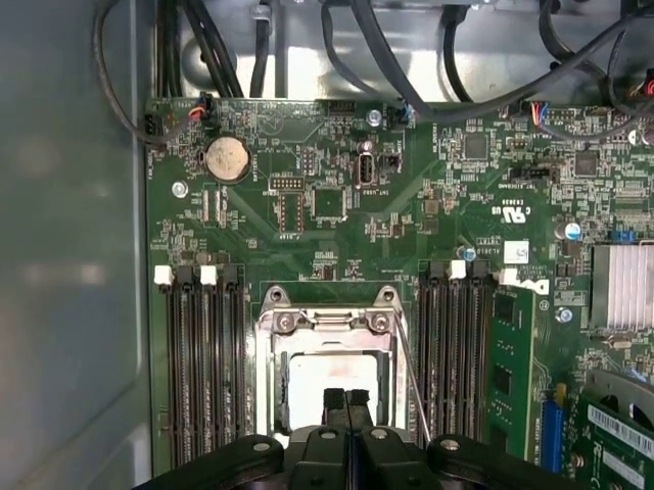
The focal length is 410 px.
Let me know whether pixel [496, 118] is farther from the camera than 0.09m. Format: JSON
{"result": true}
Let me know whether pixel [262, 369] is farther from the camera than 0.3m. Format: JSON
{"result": false}
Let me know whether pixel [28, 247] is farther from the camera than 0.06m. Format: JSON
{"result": true}
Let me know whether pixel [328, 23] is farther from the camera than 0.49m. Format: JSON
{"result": false}
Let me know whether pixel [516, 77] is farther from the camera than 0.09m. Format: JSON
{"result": true}
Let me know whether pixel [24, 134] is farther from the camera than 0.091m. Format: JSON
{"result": true}
